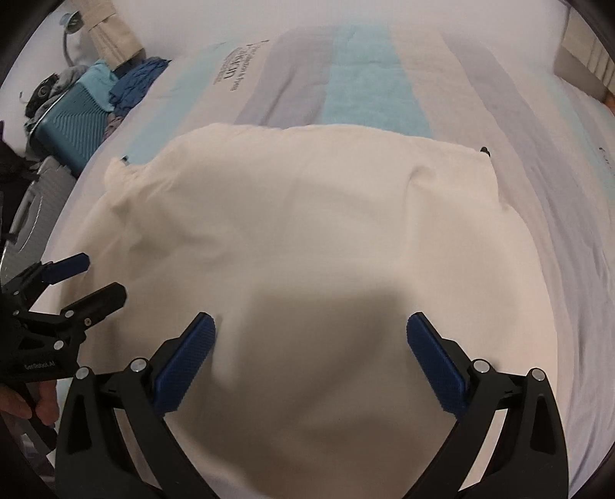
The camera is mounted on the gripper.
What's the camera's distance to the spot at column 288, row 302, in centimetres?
13 cm

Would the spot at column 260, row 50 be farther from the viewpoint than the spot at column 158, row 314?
yes

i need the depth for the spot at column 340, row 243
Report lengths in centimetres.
14 cm

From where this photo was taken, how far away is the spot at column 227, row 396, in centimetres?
11 cm

